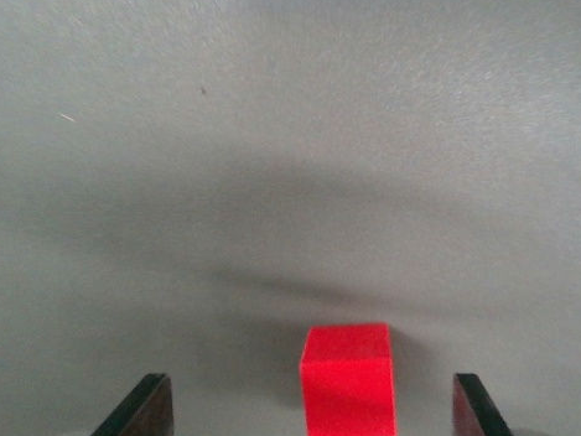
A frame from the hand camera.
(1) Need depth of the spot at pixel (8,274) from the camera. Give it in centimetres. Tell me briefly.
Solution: Depth: 23 cm.
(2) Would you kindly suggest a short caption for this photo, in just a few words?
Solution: Block between gripper fingers
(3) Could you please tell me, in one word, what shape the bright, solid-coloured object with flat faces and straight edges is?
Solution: Cube
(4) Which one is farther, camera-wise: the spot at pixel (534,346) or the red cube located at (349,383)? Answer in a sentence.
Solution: That's the spot at pixel (534,346).
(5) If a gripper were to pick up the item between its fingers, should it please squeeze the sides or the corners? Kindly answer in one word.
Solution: Sides
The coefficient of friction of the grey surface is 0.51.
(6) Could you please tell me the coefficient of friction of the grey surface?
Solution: The grey surface has a coefficient of friction of 0.51.
